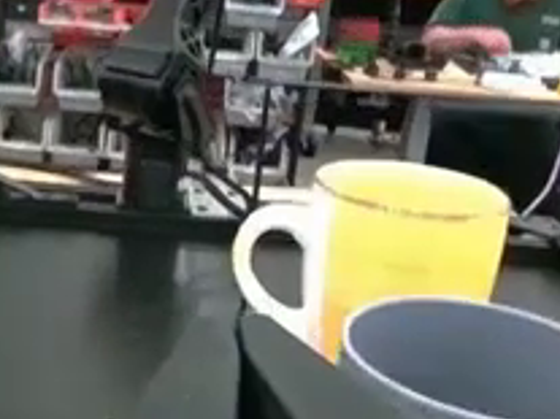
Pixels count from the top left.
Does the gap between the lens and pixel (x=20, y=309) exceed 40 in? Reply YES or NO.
NO
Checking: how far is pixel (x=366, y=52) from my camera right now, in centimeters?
248.3 cm
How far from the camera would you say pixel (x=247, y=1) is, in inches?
84.8 in
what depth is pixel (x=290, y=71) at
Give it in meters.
2.231 m
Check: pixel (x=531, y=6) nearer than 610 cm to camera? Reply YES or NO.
YES
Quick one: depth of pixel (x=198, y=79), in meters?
0.732 m
